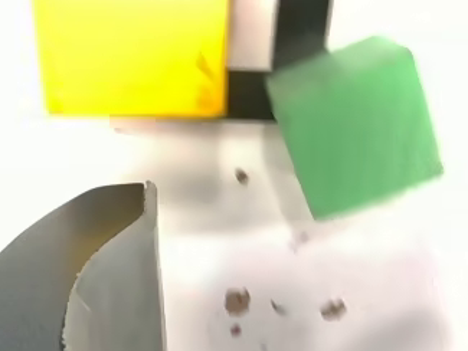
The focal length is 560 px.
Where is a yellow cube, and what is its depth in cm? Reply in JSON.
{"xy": [128, 10], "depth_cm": 11.4}
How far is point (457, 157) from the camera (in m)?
0.200
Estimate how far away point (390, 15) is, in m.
0.181
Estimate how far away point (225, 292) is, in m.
0.236
